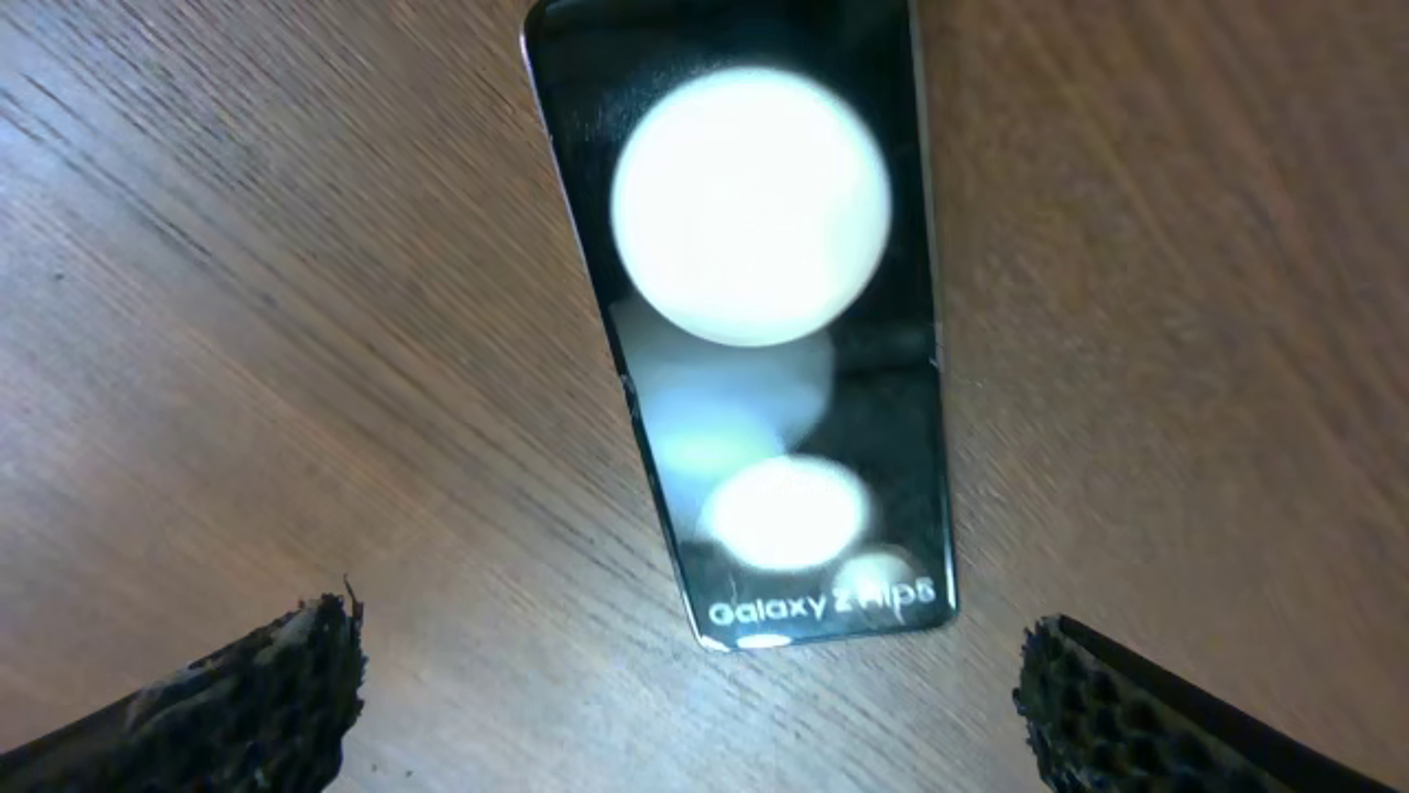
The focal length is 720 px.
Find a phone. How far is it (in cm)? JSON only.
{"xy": [732, 106], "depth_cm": 13.5}
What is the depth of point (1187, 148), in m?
0.139
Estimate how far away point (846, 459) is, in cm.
16.7
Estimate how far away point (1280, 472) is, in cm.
16.8
